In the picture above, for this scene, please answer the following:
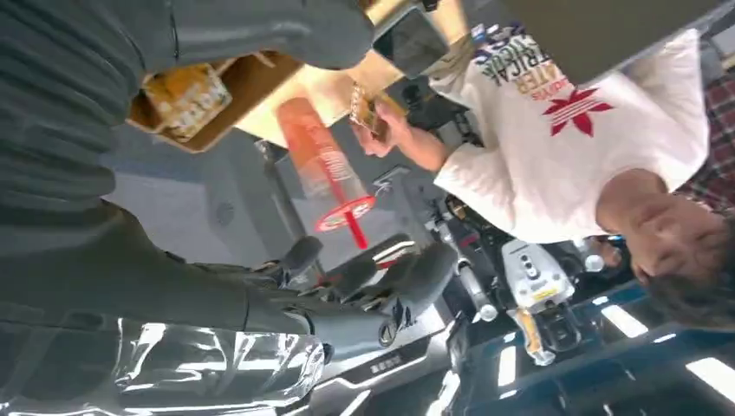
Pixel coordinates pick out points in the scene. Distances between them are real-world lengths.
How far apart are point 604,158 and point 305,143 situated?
575mm

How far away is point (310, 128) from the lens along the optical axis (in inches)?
20.04

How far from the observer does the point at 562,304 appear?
1.839 metres

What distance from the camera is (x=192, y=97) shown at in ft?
0.822

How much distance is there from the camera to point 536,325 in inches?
70.94

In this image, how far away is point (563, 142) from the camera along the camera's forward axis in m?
0.739

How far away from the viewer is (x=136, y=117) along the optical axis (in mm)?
261

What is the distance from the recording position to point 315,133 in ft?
1.660

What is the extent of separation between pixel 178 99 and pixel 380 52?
0.326m

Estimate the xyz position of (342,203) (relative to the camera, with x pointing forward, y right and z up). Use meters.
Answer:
(0.477, -0.033, 0.010)

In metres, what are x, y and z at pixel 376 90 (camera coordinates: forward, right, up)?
(0.625, 0.013, 0.201)

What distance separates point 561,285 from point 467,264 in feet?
1.494

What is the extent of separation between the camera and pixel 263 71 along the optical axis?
0.263 meters

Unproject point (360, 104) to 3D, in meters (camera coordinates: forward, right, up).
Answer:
(0.628, -0.013, 0.178)

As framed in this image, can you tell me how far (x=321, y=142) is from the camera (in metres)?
0.503
